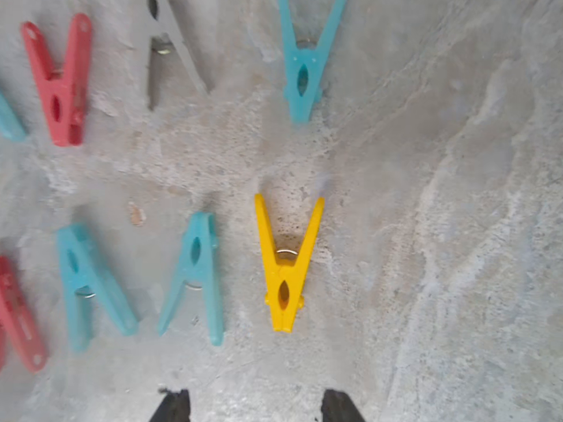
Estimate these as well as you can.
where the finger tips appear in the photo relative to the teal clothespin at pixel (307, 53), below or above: below
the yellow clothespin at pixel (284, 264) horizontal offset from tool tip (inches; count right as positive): +0.4
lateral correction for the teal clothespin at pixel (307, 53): right
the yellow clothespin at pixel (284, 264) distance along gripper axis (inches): 2.8
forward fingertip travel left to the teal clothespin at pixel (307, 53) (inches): 4.0
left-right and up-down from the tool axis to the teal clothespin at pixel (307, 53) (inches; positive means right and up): (+0.8, +2.4)
